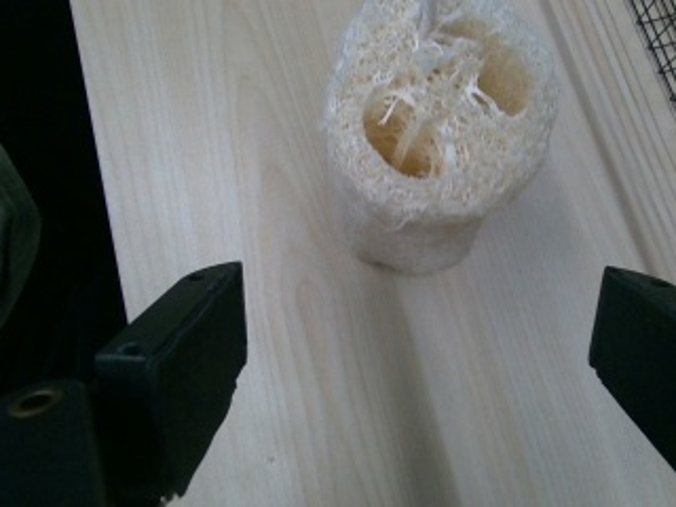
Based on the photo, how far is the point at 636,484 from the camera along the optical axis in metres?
0.16

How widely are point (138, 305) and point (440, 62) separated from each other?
144 mm

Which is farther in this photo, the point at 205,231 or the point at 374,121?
the point at 205,231

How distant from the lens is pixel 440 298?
18.0cm

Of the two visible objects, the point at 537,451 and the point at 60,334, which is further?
the point at 60,334

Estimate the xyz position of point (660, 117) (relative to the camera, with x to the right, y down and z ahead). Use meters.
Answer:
(0.139, -0.059, 0.187)

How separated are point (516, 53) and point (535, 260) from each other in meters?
0.10

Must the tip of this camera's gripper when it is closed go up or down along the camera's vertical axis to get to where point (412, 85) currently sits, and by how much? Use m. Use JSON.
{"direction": "up", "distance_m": 0.050}

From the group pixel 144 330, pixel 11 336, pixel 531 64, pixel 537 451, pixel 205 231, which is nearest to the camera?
pixel 144 330

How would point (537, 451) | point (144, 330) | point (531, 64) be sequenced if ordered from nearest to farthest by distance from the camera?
1. point (144, 330)
2. point (531, 64)
3. point (537, 451)

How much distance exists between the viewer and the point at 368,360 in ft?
0.58

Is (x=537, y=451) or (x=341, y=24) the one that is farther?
(x=341, y=24)

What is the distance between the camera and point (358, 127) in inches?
4.35

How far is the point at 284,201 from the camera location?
0.19 meters

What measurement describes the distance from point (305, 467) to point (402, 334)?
0.06m

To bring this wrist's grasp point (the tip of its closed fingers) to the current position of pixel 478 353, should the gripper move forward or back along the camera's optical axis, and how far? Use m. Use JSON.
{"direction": "forward", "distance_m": 0.064}

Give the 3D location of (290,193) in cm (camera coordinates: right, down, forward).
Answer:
(-1.9, -2.5, 19.2)

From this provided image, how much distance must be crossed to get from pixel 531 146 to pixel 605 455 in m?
0.13

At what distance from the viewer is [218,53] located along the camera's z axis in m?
0.21

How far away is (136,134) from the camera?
0.20 m

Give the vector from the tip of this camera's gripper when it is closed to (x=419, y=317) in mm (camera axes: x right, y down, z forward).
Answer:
(15, 17, 68)

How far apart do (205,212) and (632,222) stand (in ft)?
0.58

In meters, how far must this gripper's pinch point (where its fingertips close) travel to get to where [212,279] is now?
0.05

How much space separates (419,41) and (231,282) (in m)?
0.07

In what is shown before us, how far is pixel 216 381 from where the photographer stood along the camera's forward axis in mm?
85

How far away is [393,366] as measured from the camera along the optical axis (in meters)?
0.18

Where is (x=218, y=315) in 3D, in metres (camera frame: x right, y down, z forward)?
(-0.022, 0.011, 0.086)
